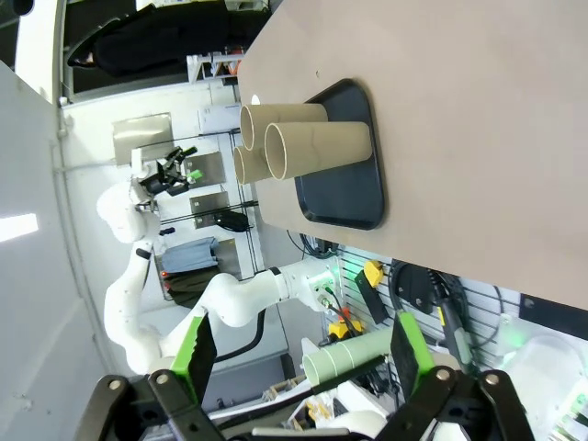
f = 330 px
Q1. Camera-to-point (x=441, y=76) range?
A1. 35 cm

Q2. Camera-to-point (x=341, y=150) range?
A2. 49 cm

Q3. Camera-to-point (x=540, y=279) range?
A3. 29 cm

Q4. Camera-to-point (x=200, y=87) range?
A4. 414 cm

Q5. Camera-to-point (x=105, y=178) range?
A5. 380 cm

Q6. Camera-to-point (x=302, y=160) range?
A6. 46 cm

